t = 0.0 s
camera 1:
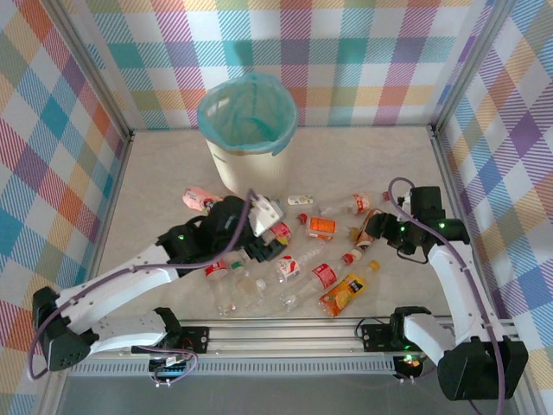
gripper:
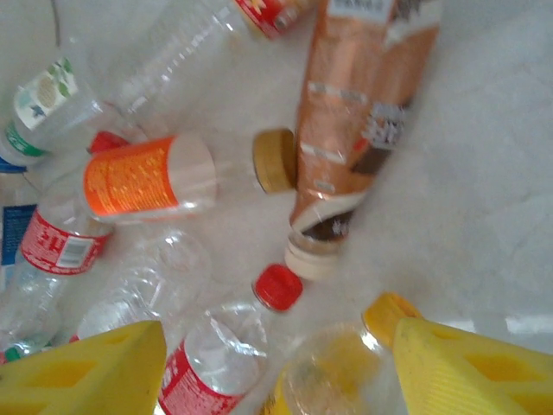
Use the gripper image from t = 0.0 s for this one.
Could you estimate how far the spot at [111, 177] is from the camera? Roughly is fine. Estimated at 23 centimeters.
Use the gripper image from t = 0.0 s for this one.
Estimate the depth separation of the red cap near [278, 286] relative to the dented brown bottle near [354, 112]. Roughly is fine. 6 centimeters farther.
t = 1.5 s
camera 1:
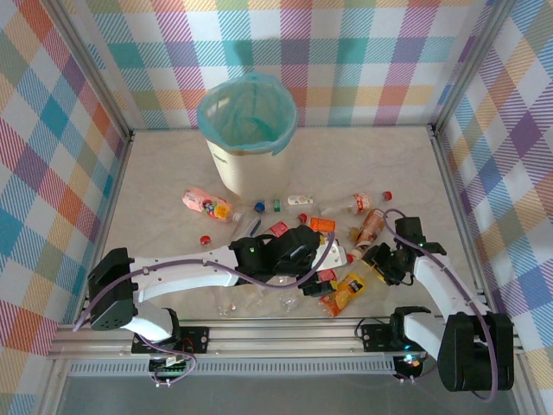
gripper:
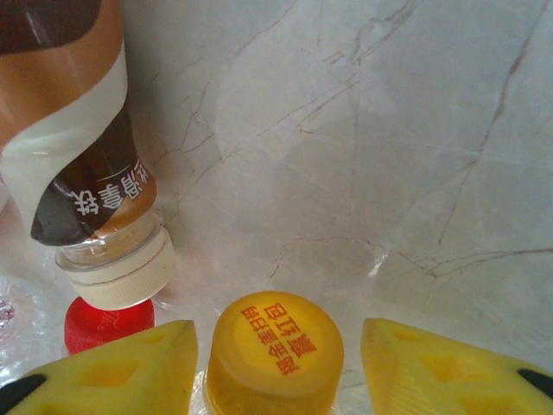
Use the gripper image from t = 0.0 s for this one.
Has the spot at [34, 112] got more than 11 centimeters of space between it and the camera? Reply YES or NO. YES
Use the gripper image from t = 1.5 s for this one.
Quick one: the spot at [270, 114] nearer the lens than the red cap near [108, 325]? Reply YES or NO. YES
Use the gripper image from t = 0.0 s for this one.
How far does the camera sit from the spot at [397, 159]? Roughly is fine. 21 centimeters.
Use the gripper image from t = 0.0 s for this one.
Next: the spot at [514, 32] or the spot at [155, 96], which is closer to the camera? It looks like the spot at [514, 32] is nearer.
